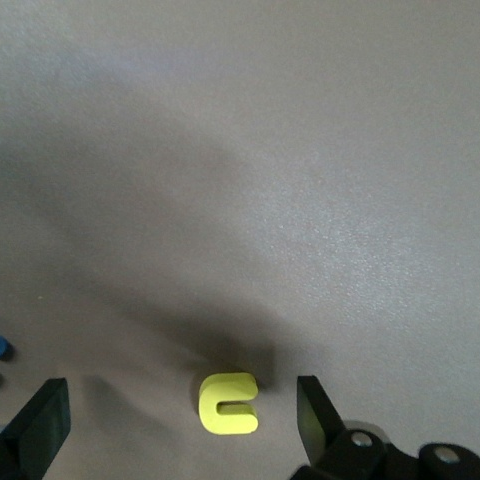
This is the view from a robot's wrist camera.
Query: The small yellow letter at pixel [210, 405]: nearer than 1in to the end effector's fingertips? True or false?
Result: True
